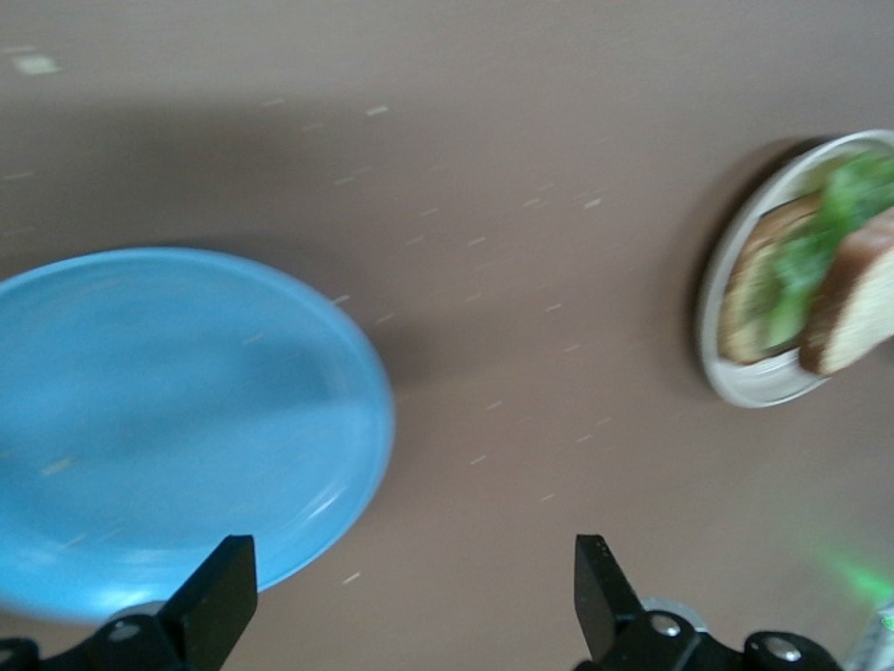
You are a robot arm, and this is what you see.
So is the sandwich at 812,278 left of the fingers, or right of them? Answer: It's right for the sandwich at 812,278.
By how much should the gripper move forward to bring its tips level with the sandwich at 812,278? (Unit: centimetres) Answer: Something like 17.0 centimetres.
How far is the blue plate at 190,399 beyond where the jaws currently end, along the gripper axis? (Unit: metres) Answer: Around 0.094 metres forward.
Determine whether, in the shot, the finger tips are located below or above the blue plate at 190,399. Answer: The finger tips appear below the blue plate at 190,399 in the shot.
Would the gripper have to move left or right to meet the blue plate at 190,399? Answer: My answer: left.
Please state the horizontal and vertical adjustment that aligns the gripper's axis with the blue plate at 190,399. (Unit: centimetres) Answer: You'd move 11.4 centimetres left and 2.7 centimetres up.
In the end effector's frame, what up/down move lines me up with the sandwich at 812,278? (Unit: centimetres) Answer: Go 8.6 centimetres up.
